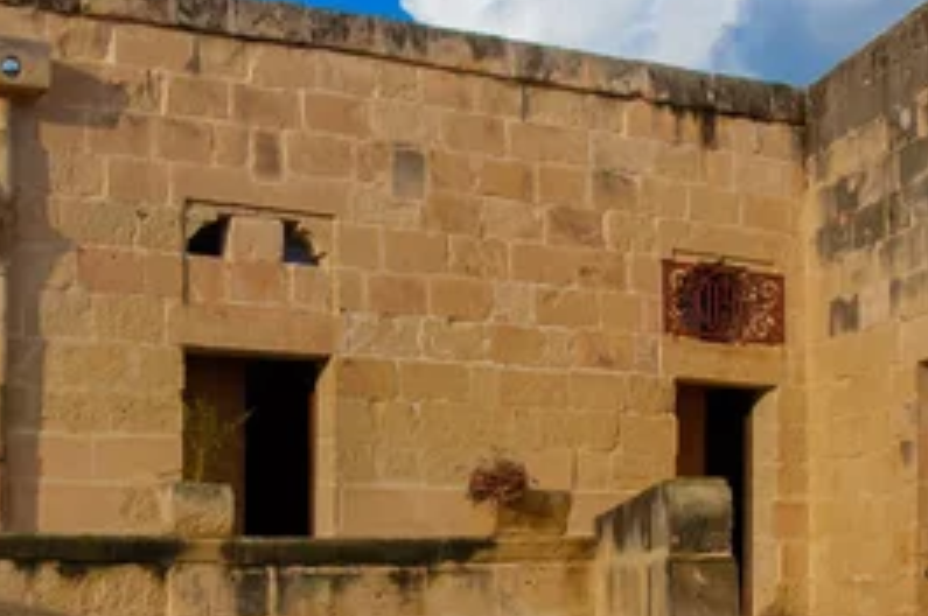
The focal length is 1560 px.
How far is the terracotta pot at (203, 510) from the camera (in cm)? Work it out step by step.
Edges: (169, 510), (236, 510)
Actual span ≈ 29.7 cm
Span in the image = 236 - 169 = 67 px
Depth = focal length × actual span / span in the image = 1560 × 29.7 / 67 = 691.5 cm
